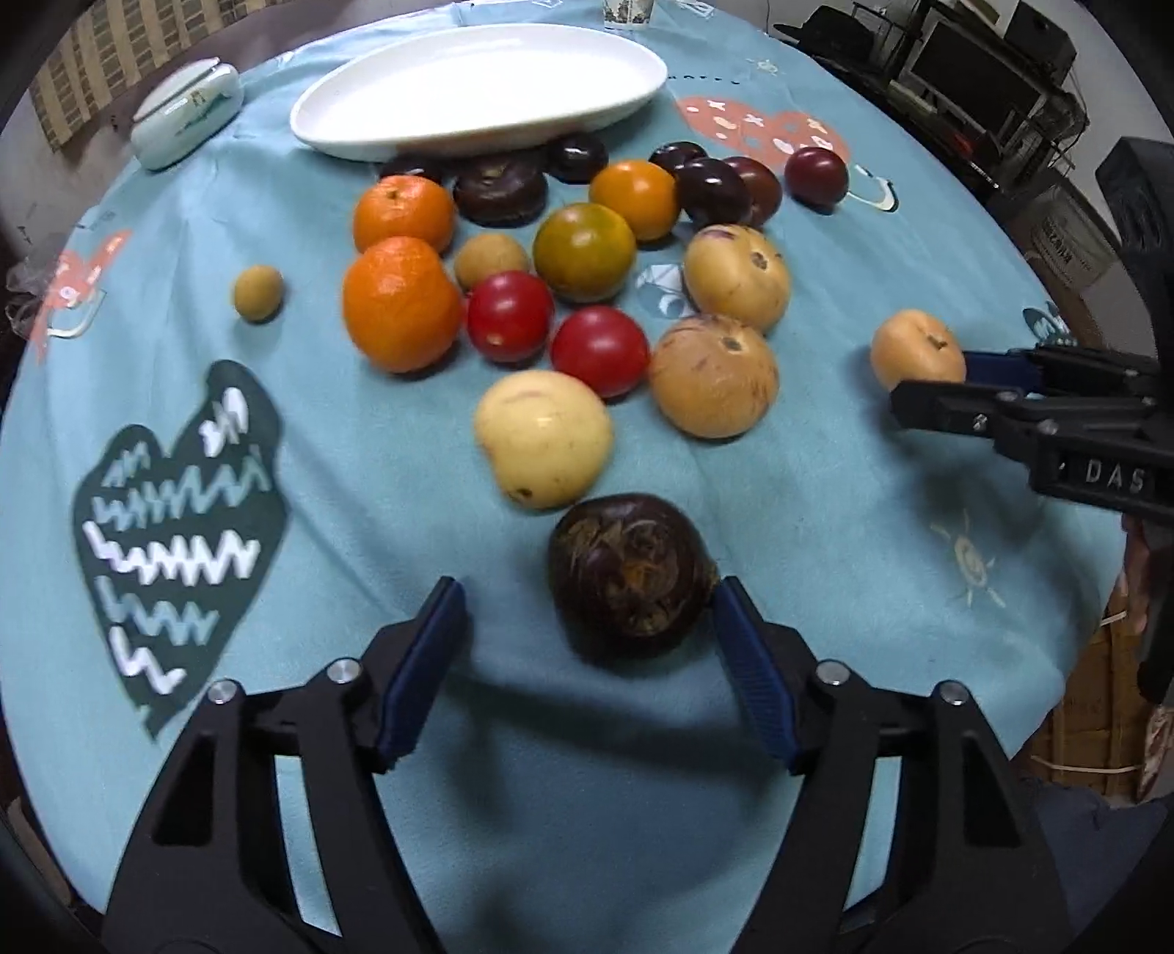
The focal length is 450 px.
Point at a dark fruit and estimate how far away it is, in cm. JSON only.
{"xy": [629, 568], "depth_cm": 10.9}
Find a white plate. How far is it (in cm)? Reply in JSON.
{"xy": [467, 91], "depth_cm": 23.1}
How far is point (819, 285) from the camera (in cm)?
18.8
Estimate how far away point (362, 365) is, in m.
0.150
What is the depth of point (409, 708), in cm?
7.2
